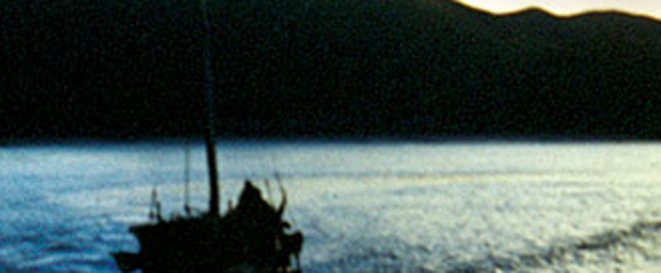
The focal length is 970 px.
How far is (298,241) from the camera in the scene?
30.7 metres

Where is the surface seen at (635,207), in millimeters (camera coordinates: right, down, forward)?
(20121, 4731, 70801)

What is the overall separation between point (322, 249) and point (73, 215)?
21.8 metres

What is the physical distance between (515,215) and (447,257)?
23161 mm

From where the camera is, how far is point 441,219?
58691 mm

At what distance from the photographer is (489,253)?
41727 millimetres

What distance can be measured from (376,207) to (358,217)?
8329 millimetres

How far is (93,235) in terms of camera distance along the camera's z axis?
155 ft

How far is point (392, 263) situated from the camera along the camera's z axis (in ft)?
125

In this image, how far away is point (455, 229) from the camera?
52.6 metres

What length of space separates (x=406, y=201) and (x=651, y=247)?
28.7 meters

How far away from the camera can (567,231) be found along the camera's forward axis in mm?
52622

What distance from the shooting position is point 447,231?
5129 cm

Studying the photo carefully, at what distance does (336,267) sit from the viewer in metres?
36.7

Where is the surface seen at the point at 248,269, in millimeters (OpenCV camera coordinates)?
(-2347, 3769, 27667)

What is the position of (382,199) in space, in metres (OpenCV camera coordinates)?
(3.70, 4.73, 75.28)
